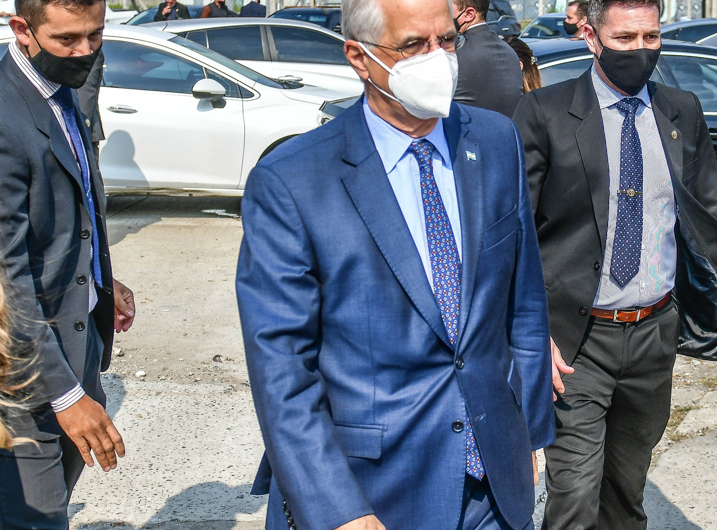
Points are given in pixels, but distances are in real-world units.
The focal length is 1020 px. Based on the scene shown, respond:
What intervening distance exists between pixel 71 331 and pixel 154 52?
7171 mm

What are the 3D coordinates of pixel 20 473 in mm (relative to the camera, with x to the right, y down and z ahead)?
(-879, 545, 2745)

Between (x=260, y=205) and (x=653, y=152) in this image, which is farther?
(x=653, y=152)

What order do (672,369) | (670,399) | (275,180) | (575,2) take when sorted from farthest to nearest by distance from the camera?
(575,2), (670,399), (672,369), (275,180)

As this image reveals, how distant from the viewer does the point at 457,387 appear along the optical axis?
2.22 m

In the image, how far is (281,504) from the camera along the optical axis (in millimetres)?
2249

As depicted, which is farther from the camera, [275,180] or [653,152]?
[653,152]

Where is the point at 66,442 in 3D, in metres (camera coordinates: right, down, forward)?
(-0.81, 0.50, 2.94)

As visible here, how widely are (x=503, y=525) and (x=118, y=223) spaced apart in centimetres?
791

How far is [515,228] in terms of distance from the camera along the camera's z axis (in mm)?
2380

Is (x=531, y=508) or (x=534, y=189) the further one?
(x=534, y=189)

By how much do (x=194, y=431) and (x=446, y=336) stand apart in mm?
3250

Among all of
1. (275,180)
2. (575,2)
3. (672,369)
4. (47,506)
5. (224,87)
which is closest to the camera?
(275,180)

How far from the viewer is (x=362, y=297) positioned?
2.16 metres

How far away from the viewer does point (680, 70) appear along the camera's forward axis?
8.20 m

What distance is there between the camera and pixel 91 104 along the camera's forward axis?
6.79 m

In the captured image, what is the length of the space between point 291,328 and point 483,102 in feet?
10.9

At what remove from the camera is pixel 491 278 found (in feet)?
7.49

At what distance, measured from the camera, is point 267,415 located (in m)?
2.11

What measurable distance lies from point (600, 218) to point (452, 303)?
3.49 ft

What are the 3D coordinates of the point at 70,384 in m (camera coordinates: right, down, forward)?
(-0.73, 0.30, 2.65)

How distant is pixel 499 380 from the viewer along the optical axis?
229 centimetres

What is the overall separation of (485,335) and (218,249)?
6.56 metres
